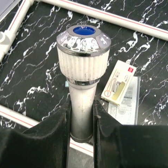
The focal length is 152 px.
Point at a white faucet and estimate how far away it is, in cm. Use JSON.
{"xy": [83, 66], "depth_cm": 9.6}
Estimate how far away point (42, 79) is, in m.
0.45
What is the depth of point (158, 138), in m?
0.03
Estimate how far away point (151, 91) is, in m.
0.42
